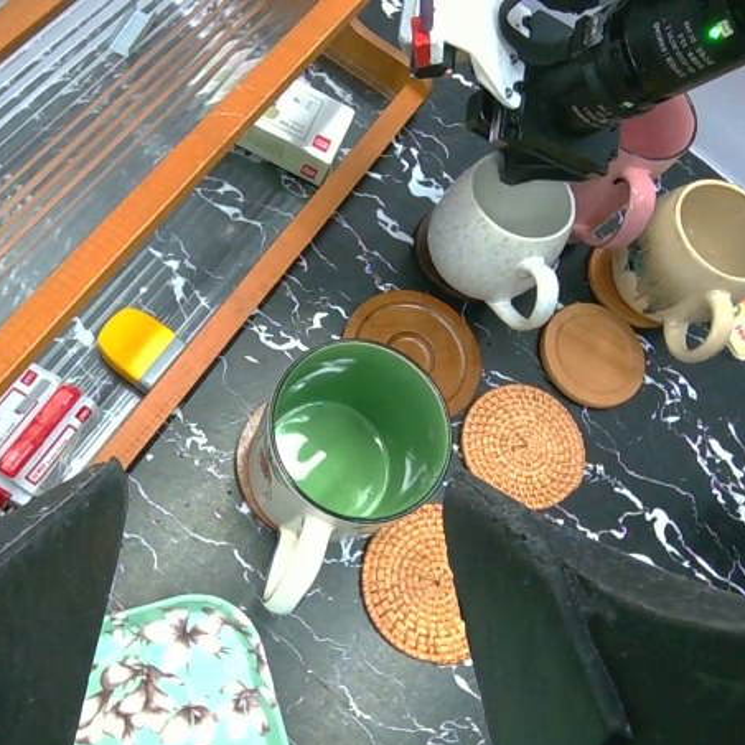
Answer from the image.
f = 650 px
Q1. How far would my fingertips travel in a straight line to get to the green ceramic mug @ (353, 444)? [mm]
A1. 300

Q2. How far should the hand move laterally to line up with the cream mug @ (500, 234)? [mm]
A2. right: 142

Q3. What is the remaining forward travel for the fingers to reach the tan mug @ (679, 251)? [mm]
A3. 296

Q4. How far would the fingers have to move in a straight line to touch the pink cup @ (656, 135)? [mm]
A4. 436

